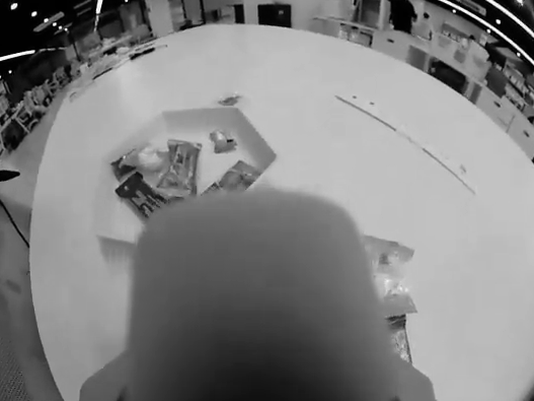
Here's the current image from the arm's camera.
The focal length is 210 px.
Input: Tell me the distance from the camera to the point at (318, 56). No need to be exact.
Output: 512mm
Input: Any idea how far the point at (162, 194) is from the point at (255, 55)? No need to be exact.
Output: 523mm
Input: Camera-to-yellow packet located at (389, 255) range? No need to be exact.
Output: 149mm
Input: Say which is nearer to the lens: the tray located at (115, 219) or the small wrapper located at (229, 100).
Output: the tray
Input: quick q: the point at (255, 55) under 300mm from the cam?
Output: no
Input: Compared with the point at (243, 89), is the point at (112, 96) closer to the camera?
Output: no
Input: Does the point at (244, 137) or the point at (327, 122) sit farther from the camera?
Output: the point at (327, 122)
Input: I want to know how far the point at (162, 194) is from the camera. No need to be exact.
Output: 189mm
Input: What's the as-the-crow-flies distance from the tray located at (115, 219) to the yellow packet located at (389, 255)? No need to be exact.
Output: 263mm
